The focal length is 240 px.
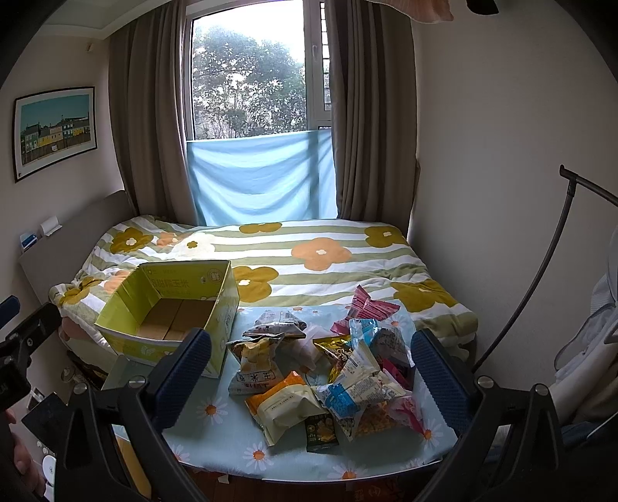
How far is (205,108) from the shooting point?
4.495 ft

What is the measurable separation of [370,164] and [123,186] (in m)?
1.81

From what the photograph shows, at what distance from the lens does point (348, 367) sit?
1.099 feet

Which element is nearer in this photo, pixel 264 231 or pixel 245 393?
pixel 245 393

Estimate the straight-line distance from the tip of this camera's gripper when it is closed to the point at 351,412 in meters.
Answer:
0.25

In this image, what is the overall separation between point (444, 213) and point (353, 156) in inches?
26.05

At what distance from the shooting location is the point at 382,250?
119.1cm

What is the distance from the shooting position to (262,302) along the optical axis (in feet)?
2.96

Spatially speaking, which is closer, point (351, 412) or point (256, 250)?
point (351, 412)

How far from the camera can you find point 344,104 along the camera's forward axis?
1190 millimetres

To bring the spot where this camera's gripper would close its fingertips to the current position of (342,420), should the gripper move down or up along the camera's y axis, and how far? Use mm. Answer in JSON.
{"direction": "down", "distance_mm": 195}

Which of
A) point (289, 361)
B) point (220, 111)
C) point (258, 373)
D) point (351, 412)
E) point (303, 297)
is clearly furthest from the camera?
point (220, 111)

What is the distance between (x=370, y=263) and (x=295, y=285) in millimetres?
381

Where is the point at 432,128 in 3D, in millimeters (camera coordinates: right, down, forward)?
(673, -736, 1014)

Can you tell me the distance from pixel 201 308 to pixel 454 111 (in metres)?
1.27

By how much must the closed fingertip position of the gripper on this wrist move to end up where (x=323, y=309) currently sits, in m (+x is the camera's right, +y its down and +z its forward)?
(0.036, 0.084, 0.476)

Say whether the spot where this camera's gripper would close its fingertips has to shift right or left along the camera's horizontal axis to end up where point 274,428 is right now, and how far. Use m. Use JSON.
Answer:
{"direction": "left", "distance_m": 0.055}

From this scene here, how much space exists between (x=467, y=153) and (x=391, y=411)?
3.287 feet

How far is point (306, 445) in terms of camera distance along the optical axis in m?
0.30

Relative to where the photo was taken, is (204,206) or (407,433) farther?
(204,206)

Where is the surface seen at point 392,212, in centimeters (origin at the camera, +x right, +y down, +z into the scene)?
(56.6, -34.2, 152.3)

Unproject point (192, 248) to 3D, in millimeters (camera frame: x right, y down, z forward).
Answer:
(-661, -85, 1238)

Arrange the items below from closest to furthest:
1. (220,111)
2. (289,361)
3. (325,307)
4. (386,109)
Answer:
(289,361)
(325,307)
(386,109)
(220,111)

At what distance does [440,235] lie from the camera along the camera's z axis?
1.11 meters

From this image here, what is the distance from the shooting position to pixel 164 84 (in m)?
1.07

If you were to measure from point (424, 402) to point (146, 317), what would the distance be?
27.64 inches

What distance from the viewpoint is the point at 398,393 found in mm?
297
